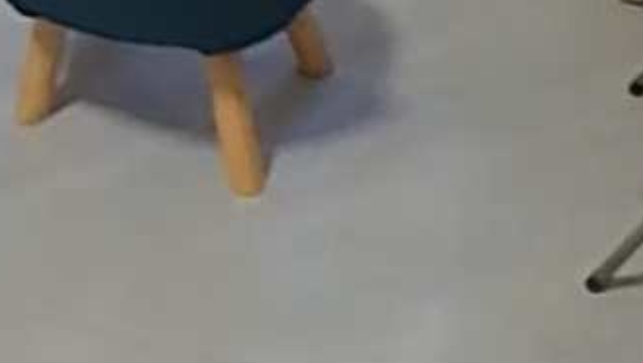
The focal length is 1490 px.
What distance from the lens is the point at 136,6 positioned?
182.2 cm

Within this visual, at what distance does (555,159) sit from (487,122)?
12.2 centimetres

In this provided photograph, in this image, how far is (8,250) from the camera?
191.7cm

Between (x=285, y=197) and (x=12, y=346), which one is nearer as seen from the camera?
(x=12, y=346)

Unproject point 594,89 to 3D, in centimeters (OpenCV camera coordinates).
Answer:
(38.2, -12.9, 207.2)

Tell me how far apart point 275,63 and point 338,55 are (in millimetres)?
116

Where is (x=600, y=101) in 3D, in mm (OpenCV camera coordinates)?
(387, -111, 2053)

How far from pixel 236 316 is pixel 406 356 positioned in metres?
0.223

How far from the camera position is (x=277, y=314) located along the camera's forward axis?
1.906 metres

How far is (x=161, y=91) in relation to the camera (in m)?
2.017

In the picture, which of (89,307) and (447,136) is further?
(447,136)

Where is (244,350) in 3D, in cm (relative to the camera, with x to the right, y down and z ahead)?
(-9.7, 21.2, 186.7)

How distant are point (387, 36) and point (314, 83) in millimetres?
139

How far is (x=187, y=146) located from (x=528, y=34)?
0.523m

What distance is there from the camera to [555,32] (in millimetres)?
2141

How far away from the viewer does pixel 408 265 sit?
6.406 feet

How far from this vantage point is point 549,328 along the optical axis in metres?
1.845

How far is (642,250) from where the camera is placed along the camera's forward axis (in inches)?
68.96

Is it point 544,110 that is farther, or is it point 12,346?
point 544,110

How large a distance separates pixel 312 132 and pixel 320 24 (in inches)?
7.29

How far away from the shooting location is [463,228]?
78.07 inches
